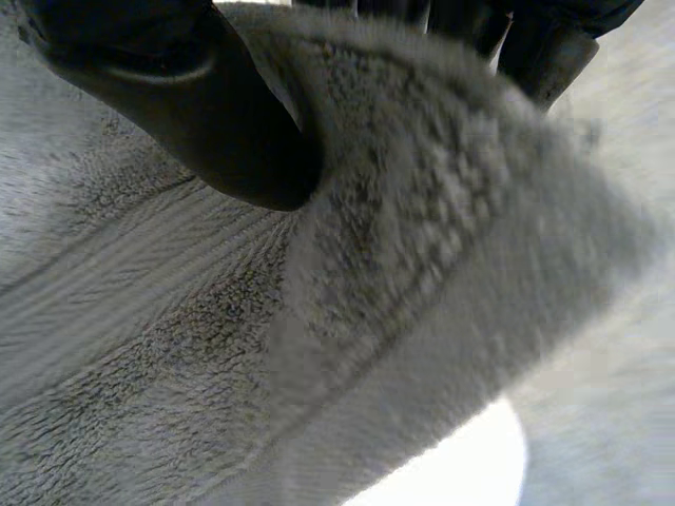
Q1. Estimate the distance from the camera to pixel (624, 410). Answer in centimetres. Roughly is fine.
A1. About 55cm.

Q2. which is deeper pixel (575, 83) or pixel (543, 430)
A2. Pixel (543, 430), I'd say.

Q3. Of pixel (458, 452) and pixel (606, 374), which one is farther from the camera?
A3. Pixel (606, 374) is the more distant one.

Q4. Checking: how far is pixel (624, 410) from pixel (569, 380)? Answer in centimetres. Roughly is fine.
A4. About 7cm apart.

Q5. How far away does pixel (630, 346) sit from the point where this was shot? Answer in centimetres. Roughly is fine.
A5. Pixel (630, 346) sits about 54cm away.

Q6. please estimate depth for pixel (569, 380)
Answer in centimetres. Roughly is fine.
A6. Somewhere near 59cm.

Q7. need distance pixel (543, 430) to pixel (575, 83)
Answer in centimetres. Roughly is fine.
A7. Best guess: 49cm.

